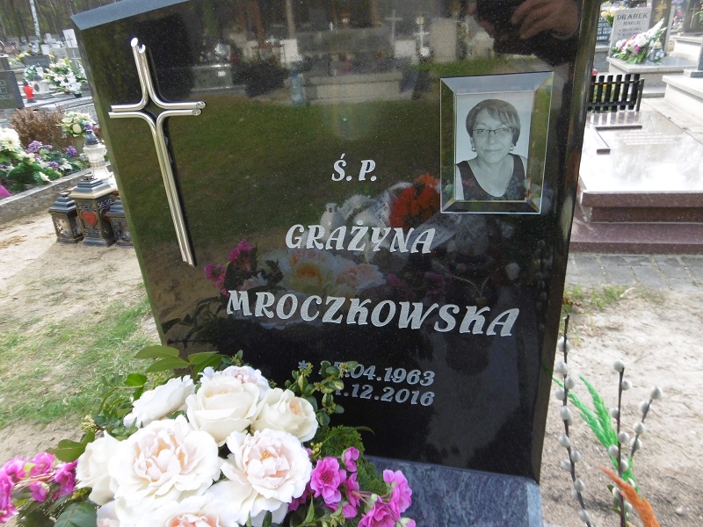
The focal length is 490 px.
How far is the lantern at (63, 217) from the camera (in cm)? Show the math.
Edges: (60, 193), (72, 243)
True span ≈ 28.9 cm
Span in the image = √((72 − 60)² + (243 − 193)²) = 51 px
Distance from the camera = focal length × true span ÷ span in the image = 490 × 28.9 ÷ 51 = 277.7 cm
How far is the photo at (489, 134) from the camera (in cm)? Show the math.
Edges: (496, 74), (496, 213)
True span ≈ 14.9 cm
Span in the image = 213 − 74 = 139 px
Distance from the camera = focal length × true span ÷ span in the image = 490 × 14.9 ÷ 139 = 52.5 cm
